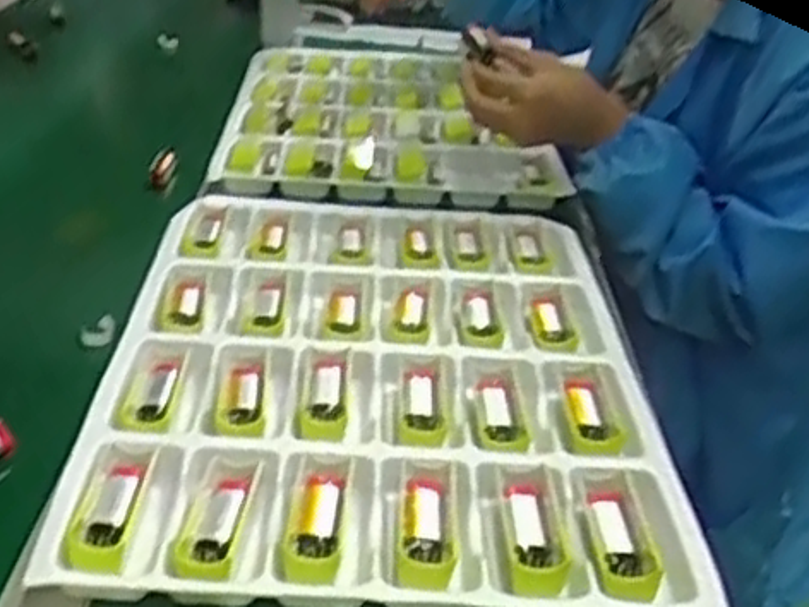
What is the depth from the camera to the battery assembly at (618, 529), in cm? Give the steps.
Opposite edges: (602, 491), (629, 577)
Real size parallel to the image plane ≈ 4.4 cm
Size in the image = √((629 − 602)² + (577 − 491)²) = 90 px
Focal length ≈ 1080 px
Distance = focal length × real size / size in the image = 1080 × 4.4 / 90 = 52.8 cm
